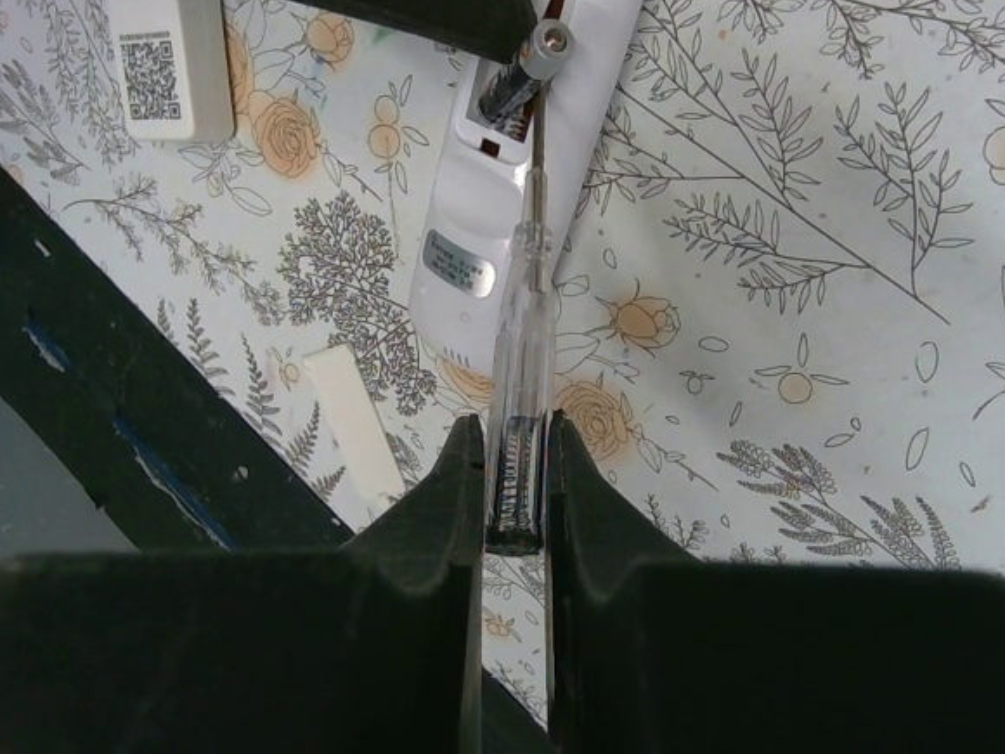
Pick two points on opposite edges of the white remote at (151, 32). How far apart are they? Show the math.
Actual size ≈ 3.9 cm
Edge pixels: (113, 39), (222, 20)
Size in pixels = √((222 − 113)² + (39 − 20)²) = 111 px
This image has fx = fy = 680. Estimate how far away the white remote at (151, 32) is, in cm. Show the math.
Depth = focal length × actual size ÷ size in pixels = 680 × 3.9 ÷ 111 = 23.9 cm
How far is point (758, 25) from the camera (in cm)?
17.2
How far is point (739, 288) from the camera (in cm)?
19.1
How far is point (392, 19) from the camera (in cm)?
14.1
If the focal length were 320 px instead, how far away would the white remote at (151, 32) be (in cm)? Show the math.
Depth = focal length × actual size ÷ size in pixels = 320 × 3.9 ÷ 111 = 11.2 cm
